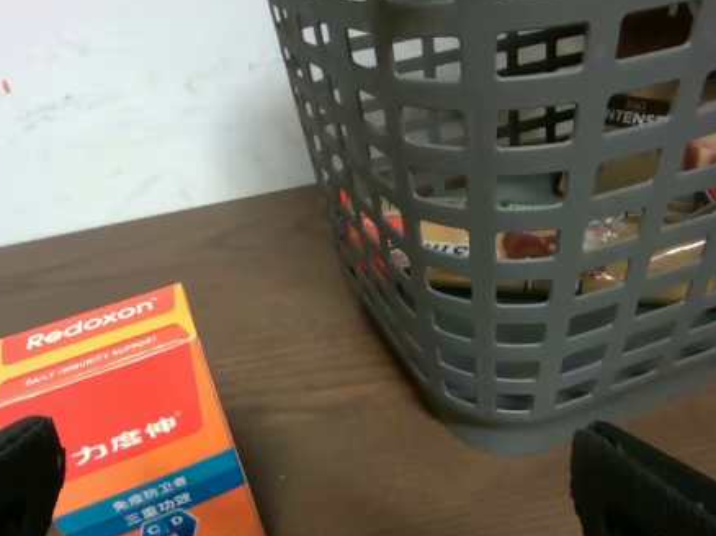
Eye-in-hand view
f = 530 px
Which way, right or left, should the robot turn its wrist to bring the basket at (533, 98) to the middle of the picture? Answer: right
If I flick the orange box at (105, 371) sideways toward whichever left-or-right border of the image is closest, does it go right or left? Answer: left
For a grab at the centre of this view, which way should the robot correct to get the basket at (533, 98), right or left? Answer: right
